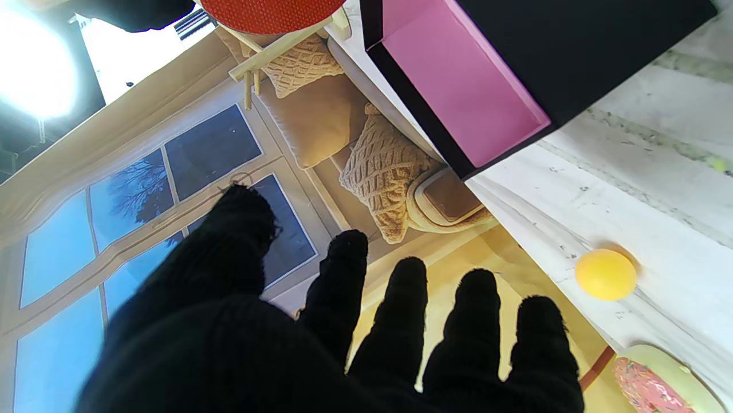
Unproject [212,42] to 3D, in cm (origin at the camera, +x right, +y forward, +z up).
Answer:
(-41.8, 85.7, 46.0)

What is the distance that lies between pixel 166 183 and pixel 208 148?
0.417 feet

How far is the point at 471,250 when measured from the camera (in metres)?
0.524

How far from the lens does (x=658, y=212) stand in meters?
0.190

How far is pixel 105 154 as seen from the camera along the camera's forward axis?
85.4 cm

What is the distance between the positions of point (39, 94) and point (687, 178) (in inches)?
166.65

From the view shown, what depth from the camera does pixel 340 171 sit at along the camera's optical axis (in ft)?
2.111

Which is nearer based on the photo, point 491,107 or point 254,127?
point 491,107

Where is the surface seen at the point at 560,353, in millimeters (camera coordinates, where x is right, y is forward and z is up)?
(66, 105, -48)

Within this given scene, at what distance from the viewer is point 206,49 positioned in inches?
33.77

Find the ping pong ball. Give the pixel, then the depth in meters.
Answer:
(605, 274), 0.242 meters

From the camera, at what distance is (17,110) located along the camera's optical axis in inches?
105.75

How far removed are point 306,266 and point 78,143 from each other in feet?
2.675

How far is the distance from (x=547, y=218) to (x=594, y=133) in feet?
0.456

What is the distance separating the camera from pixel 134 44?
2.881 meters

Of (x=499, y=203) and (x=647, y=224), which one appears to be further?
(x=499, y=203)

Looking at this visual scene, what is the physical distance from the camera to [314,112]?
0.726 m

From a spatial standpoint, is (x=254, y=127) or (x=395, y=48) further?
(x=254, y=127)
